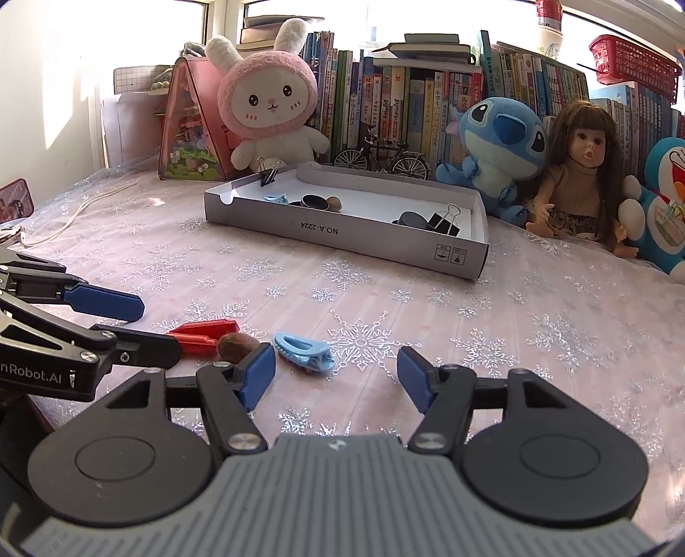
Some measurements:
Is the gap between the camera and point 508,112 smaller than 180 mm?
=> Nope
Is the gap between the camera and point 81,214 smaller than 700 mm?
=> Yep
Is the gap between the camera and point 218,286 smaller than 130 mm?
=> Nope
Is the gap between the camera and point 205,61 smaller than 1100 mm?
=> Yep
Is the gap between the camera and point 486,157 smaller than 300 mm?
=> Nope
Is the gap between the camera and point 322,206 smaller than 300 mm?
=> Nope
